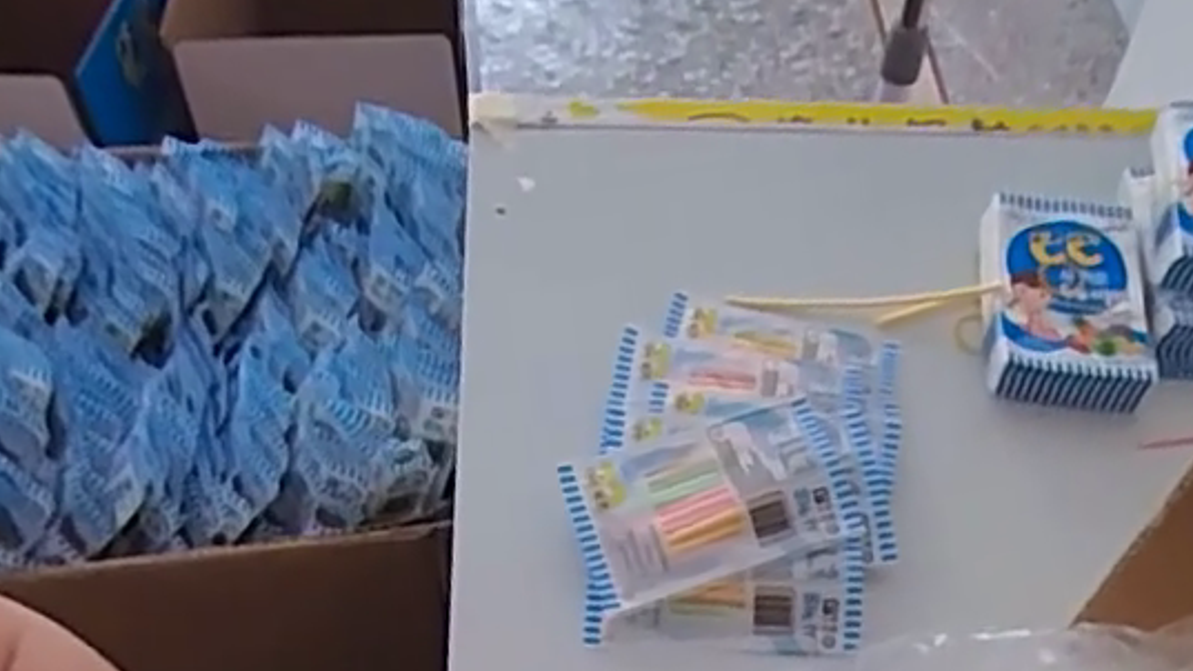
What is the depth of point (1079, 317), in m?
0.561
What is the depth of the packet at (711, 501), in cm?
48.0
